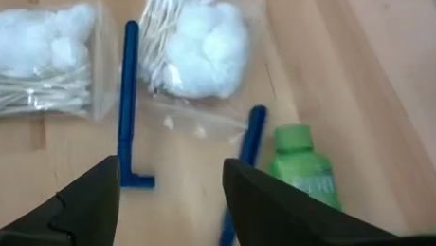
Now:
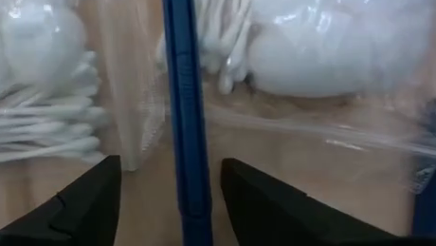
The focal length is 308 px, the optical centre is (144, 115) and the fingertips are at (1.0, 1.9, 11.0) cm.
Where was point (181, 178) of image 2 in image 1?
[119, 122]
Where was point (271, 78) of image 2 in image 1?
[171, 86]
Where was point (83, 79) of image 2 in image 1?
[82, 75]
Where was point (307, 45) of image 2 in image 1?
[187, 72]
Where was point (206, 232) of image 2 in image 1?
[128, 147]
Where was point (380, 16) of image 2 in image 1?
[219, 61]
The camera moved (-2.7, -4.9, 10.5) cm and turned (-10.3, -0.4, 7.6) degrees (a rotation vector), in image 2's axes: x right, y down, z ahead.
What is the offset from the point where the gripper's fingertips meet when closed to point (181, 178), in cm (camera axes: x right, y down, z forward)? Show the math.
Match in image 1: (119, 122)
Lens distortion: small
Corrected for the turn = (119, 122) rotated by (10.3, 0.4, -7.6) degrees = (118, 70)
Disparity in y = 70 - 178 = -108 px
Pixels from centre = 70 - 115 = -45 px
Depth = (focal length · move down - pixels from centre · move ahead) / disparity = (308 · (-4.9) - (-45) · 10.5) / (-108) = (-1509.2 - (-472.5)) / (-108) = -1036.7 / (-108) = 9.6 cm
Right of the camera = (x - centre x) · depth / focal length = (181 - 144) · 9.6 / 308 = 1.2 cm
Down from the camera = (y - centre y) · depth / focal length = (178 - 115) · 9.6 / 308 = 2.0 cm
From the fingertips = (right, down, depth) - fingertips = (1.2, 2.0, 9.6) - (1.0, 1.9, 11.0) = (0.2, 0.1, -1.4) cm
Would closing now pinch that exact spot? yes
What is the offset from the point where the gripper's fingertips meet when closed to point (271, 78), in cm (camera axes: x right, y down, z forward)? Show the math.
Match in image 1: (171, 86)
Lens distortion: small
Corrected for the turn = (171, 86) rotated by (10.3, 0.4, -7.6) degrees = (166, 25)
Disparity in x = 166 - 271 = -105 px
Pixels from centre = 166 - 144 = 22 px
Depth = (focal length · move right - pixels from centre · move ahead) / disparity = (308 · (-2.7) - 22 · 10.5) / (-105) = (-831.6 - 231) / (-105) = -1062.6 / (-105) = 10.1 cm
Right of the camera = (x - centre x) · depth / focal length = (271 - 144) · 10.1 / 308 = 4.2 cm
Down from the camera = (y - centre y) · depth / focal length = (78 - 115) · 10.1 / 308 = -1.2 cm
From the fingertips = (right, down, depth) - fingertips = (4.2, -1.2, 10.1) - (1.0, 1.9, 11.0) = (3.2, -3.1, -0.9) cm
Would closing now pinch that exact spot? no
